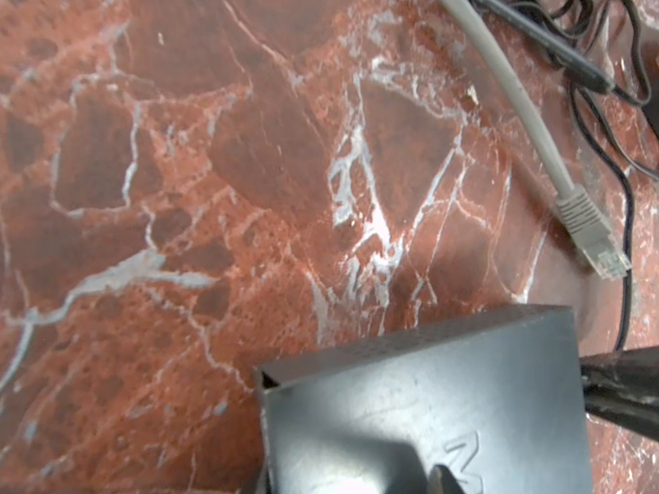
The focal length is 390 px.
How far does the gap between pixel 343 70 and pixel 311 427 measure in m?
0.10

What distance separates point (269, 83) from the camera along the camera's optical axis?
0.367ft

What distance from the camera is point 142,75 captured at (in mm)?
99

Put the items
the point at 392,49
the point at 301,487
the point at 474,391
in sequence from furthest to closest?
the point at 392,49, the point at 474,391, the point at 301,487

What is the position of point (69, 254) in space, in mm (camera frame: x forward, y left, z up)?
(90, 58, -2)

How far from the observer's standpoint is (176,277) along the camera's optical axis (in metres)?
0.10

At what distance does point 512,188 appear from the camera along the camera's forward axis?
0.15m

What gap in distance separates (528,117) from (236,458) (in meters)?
0.14

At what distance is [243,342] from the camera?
0.10 meters

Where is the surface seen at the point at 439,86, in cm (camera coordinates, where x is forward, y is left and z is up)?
(13.6, -3.9, 5.2)

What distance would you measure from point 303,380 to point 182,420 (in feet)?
0.12

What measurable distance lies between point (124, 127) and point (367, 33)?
7.7 cm

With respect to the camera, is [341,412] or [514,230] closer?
[341,412]

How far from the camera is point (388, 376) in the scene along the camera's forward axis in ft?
0.29

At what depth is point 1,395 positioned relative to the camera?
83 millimetres

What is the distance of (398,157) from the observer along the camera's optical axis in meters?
0.13

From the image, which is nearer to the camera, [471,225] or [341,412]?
[341,412]

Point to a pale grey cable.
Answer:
(490, 50)
